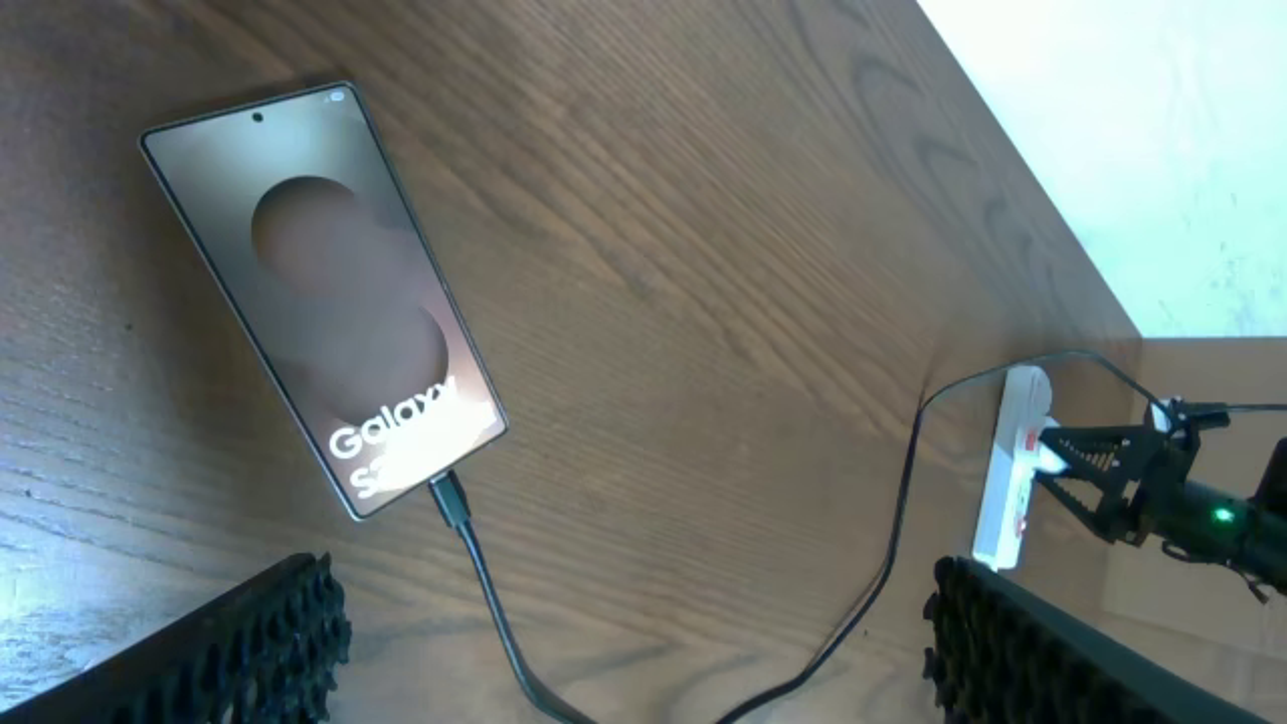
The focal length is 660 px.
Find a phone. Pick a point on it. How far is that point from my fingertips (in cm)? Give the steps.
Where the fingertips would meet: at (643, 594), depth ≈ 9.5 cm
Phone: at (274, 171), depth ≈ 24.0 cm
Forward = object depth - fingertip depth = 24.0 - 9.5 = 14.5 cm
Right of the fingertips ≈ -13.8 cm
Down from the fingertips ≈ -10.5 cm
Total distance = √(forward² + right² + down²) = √(14.5² + (-13.8)² + (-10.5)²) = 22.6 cm
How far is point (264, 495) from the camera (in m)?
0.250
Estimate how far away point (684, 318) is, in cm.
38.8
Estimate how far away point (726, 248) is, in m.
0.409
